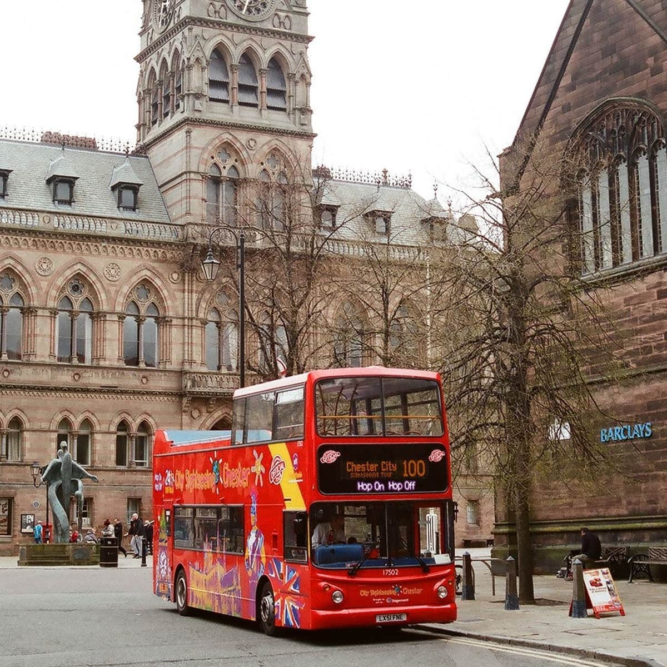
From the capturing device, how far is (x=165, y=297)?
193 feet

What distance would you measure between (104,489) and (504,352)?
36.0 meters

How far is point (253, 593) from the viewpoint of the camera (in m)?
20.1

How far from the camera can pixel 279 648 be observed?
57.8 ft

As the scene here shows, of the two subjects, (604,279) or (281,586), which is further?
(604,279)

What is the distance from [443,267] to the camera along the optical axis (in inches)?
950

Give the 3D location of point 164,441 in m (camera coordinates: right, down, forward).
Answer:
(-3.12, 2.00, 24.83)

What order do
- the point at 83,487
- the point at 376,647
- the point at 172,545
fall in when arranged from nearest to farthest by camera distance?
the point at 376,647 → the point at 172,545 → the point at 83,487

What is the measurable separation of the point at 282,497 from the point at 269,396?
5.22ft

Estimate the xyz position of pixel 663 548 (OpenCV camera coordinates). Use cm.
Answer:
(690, 448, 2808)

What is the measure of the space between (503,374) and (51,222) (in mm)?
36857

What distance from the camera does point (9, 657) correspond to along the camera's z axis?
1678 cm

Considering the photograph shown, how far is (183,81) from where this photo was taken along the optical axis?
6088 cm

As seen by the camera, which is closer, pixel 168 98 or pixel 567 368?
pixel 567 368

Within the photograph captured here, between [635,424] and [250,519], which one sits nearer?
[250,519]

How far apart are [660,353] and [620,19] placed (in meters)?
8.00

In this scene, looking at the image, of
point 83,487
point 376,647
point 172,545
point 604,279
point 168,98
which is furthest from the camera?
point 168,98

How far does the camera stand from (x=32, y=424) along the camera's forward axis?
5550cm

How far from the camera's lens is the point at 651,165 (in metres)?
30.4

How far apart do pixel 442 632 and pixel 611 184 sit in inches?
604

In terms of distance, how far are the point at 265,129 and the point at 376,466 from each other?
45.0m

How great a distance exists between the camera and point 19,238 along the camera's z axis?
55906mm

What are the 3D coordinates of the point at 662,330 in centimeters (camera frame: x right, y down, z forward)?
(711, -7, 2909)
